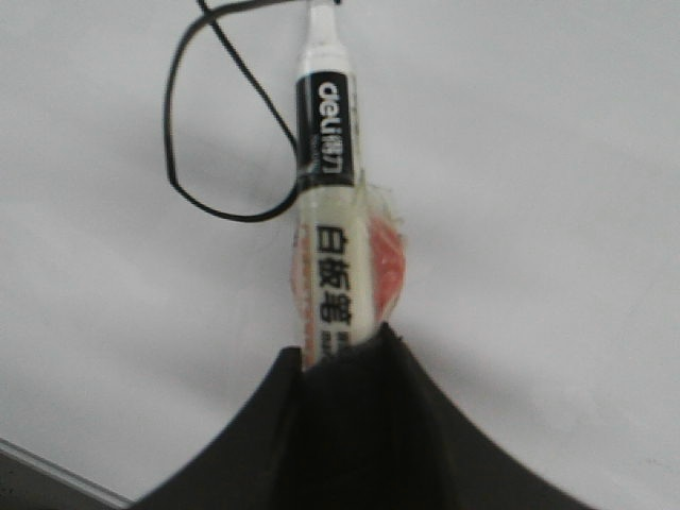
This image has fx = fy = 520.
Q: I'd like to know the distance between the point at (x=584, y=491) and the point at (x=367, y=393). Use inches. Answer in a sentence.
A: The vector from the point at (x=584, y=491) to the point at (x=367, y=393) has a length of 6.9 inches.
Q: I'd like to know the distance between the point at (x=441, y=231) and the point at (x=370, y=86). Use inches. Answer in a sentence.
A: The vector from the point at (x=441, y=231) to the point at (x=370, y=86) has a length of 2.3 inches.
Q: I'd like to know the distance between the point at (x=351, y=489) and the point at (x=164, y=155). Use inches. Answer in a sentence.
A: The vector from the point at (x=351, y=489) to the point at (x=164, y=155) has a length of 5.9 inches.
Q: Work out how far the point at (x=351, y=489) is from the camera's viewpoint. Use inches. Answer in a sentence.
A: The z-distance from the camera to the point at (x=351, y=489) is 4.0 inches.
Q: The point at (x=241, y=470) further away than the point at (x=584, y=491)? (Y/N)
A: N
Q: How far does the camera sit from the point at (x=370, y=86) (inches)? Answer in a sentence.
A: The point at (x=370, y=86) appears at a camera distance of 7.4 inches.
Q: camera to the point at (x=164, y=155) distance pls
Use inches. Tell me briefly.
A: The point at (x=164, y=155) is at a depth of 8.1 inches.
